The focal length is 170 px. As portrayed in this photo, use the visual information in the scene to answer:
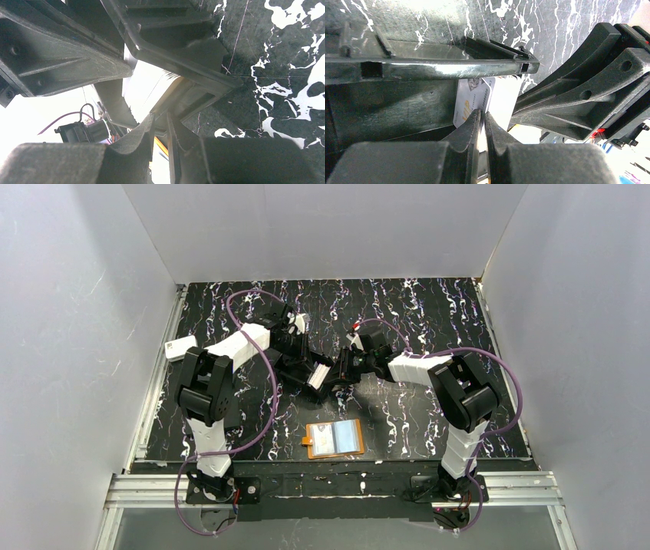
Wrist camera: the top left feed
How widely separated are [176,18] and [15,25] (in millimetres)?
100

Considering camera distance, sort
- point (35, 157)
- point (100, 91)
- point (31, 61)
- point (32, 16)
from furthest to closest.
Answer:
point (100, 91)
point (31, 61)
point (32, 16)
point (35, 157)

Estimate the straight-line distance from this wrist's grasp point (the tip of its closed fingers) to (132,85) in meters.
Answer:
0.037

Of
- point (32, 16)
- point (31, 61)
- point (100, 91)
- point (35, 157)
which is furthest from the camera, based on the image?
point (100, 91)

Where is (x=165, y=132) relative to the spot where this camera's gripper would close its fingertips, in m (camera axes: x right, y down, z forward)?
(0.005, 0.022, 0.028)

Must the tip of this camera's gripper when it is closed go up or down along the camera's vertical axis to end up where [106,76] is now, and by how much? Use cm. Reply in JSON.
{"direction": "up", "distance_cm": 3.4}

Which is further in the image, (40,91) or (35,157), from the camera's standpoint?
(40,91)

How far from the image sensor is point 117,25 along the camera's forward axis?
0.304 feet

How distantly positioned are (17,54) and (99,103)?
0.479 metres

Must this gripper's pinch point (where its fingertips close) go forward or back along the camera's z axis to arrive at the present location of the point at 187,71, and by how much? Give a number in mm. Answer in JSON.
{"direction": "back", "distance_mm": 56}

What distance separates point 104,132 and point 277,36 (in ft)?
1.576

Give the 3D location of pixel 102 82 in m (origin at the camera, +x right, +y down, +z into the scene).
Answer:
(-0.068, -0.012, 0.187)

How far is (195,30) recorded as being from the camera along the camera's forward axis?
11.7cm

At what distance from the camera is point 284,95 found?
0.350 feet

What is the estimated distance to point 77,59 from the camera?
0.124 metres

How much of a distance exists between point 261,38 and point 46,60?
153 millimetres

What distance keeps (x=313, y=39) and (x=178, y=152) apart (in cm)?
9.3

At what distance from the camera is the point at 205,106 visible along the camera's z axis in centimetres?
12.5

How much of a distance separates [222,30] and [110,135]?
0.471 m

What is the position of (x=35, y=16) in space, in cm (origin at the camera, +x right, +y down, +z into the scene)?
(-7.8, -4.7, 10.0)

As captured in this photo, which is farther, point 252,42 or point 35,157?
point 252,42

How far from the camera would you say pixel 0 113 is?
0.592m

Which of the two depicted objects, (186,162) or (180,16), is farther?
(180,16)

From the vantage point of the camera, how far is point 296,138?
0.109 meters

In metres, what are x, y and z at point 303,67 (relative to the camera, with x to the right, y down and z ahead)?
(0.081, -0.015, 0.095)

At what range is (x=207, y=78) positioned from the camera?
9.6 cm

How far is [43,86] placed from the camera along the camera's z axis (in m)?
0.135
